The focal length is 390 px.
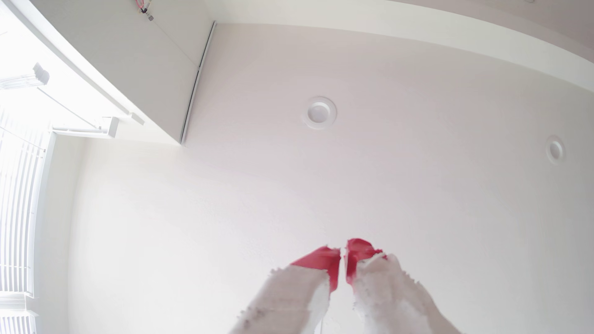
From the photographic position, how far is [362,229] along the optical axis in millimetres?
505
